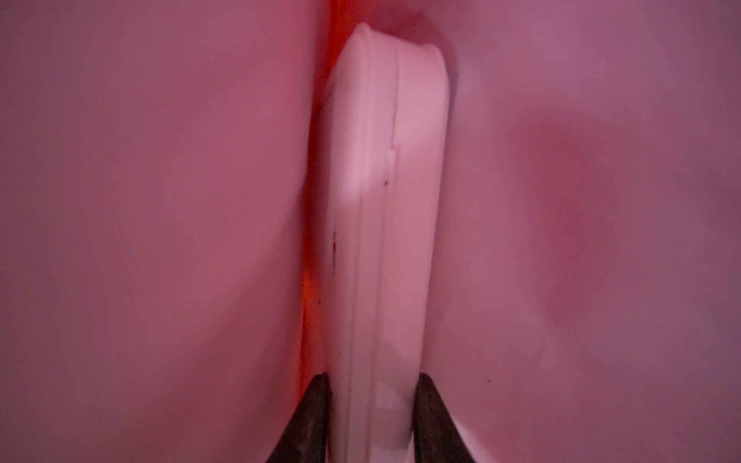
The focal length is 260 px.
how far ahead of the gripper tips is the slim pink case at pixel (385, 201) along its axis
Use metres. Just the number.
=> 0.006
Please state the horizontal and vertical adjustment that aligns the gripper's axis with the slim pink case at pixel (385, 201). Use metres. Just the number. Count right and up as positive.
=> (0.006, 0.065)
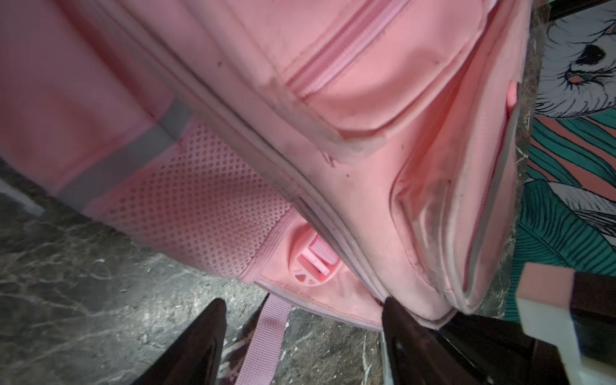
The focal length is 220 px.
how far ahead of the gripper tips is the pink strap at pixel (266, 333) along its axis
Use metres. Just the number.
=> 0.043
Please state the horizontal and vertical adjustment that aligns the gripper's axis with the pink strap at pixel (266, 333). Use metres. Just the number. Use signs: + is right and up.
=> (-0.027, -0.085)
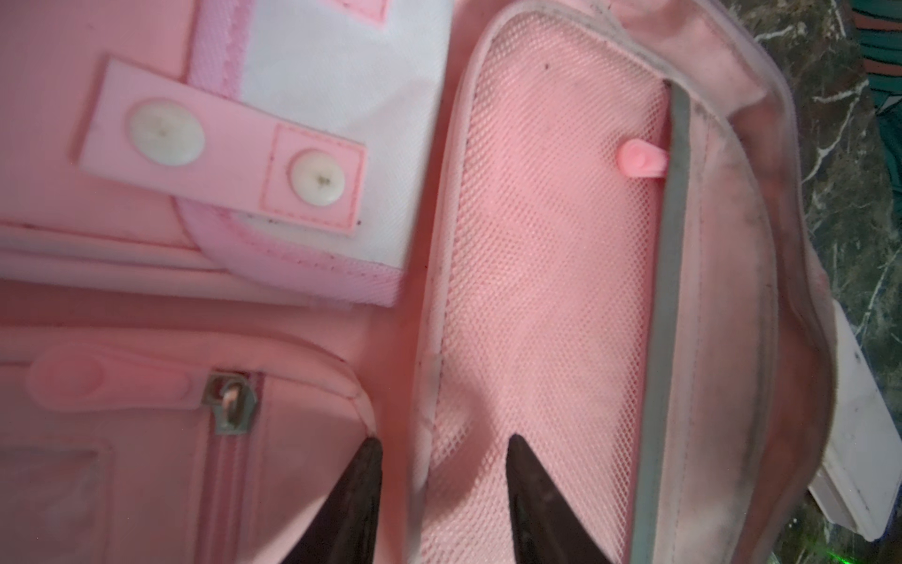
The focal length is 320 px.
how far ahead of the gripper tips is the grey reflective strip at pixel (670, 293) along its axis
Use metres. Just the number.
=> 0.052
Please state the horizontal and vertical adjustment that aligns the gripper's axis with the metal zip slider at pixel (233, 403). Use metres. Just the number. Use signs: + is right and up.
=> (-0.052, 0.024)
